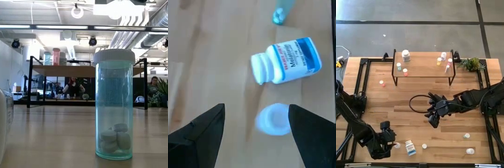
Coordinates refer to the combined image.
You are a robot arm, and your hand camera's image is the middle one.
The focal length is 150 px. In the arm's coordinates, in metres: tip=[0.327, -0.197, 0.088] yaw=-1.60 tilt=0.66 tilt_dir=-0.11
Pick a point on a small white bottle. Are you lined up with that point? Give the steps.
Small white bottle: at (294, 61)
Going straight down, the gripper lands at: (249, 121)
Offset right in the picture ≈ 0.053 m
Offset up in the picture ≈ 0.070 m
Picture right, in the arm's axes = (cos(yaw), sin(yaw)) = (cos(-1.60), sin(-1.60)) = (-0.029, -1.000)
Picture up, in the arm's axes = (-sin(yaw), cos(yaw)) = (1.000, -0.029)
Move = offset right · picture right + offset up · picture up = 0.053 · (-0.029, -1.000) + 0.070 · (1.000, -0.029) = (0.068, -0.055) m
New position = tip + move = (0.327, -0.197) + (0.068, -0.055) = (0.395, -0.252) m
Length of the move = √(0.068² + (-0.055)²) = 0.087 m
Lined up (within 0.02 m)? 0.087 ≥ 0.02, so no
